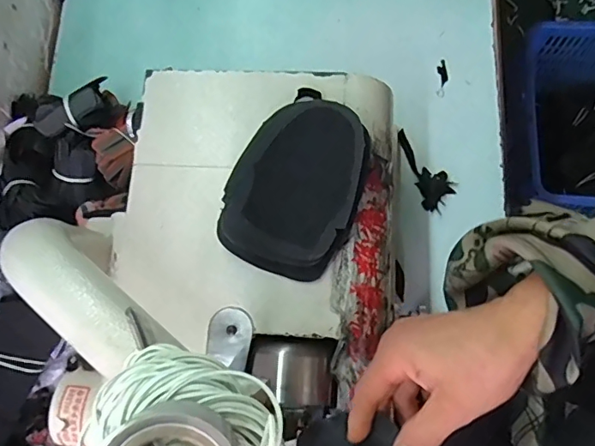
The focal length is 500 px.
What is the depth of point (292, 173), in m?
0.378
